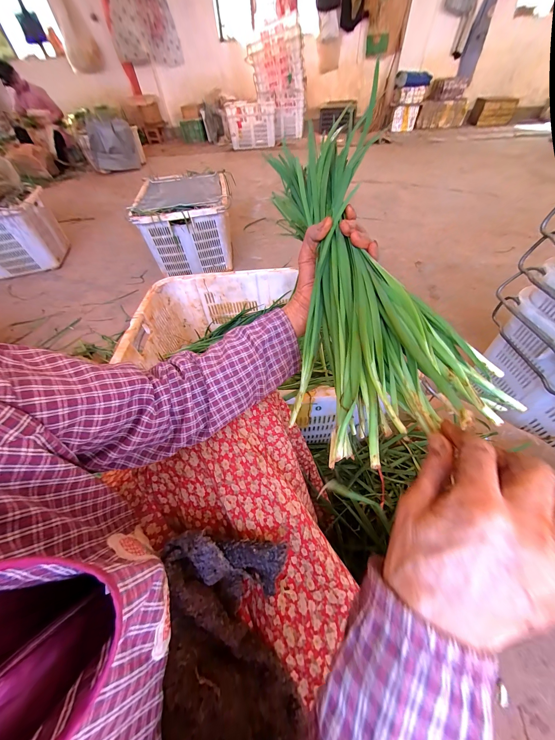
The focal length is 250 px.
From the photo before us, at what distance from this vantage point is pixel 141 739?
169 mm

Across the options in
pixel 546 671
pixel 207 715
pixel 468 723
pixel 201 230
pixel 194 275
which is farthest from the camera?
pixel 201 230

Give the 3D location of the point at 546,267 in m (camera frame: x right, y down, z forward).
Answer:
(0.627, -0.239, 0.576)

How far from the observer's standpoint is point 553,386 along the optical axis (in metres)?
0.603

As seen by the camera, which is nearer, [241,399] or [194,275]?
[241,399]

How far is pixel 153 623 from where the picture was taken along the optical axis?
0.183 m

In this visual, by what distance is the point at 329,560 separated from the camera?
0.963 feet

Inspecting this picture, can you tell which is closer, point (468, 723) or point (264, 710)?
point (468, 723)

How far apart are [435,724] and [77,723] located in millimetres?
158

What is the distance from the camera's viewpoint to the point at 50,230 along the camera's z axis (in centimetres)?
202.8

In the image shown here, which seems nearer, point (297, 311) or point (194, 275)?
point (297, 311)

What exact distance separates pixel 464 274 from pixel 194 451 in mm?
1772

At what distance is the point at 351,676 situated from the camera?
13.9 centimetres

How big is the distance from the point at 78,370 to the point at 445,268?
6.038ft

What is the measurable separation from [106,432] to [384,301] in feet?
0.993

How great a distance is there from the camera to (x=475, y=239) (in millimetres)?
1641

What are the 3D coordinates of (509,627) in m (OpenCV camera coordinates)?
(0.119, 0.132, 0.127)

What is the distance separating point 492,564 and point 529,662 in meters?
0.264

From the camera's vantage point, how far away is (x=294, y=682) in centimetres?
25.1

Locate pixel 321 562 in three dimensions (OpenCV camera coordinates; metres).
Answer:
(0.051, 0.225, 0.289)

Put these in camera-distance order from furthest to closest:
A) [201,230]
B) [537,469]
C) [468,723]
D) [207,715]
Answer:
[201,230] → [207,715] → [537,469] → [468,723]

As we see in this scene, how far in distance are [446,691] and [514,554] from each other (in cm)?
7.2

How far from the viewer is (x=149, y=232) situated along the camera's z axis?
1.285 meters
